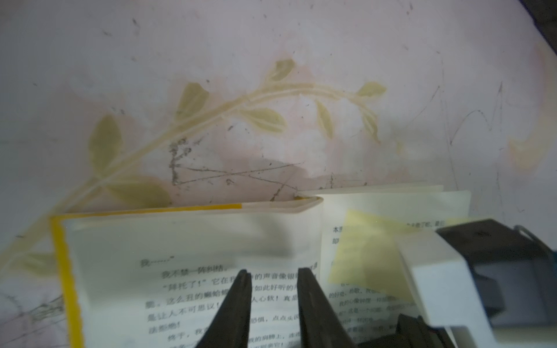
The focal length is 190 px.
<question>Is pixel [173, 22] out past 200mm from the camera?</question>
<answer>No</answer>
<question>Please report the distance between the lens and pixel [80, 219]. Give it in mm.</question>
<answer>94mm</answer>
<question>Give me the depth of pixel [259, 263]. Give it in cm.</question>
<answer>12.1cm</answer>
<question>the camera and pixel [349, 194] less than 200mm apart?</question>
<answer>Yes</answer>
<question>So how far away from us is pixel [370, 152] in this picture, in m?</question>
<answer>0.154m</answer>
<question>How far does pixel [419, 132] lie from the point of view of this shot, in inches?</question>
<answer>6.8in</answer>
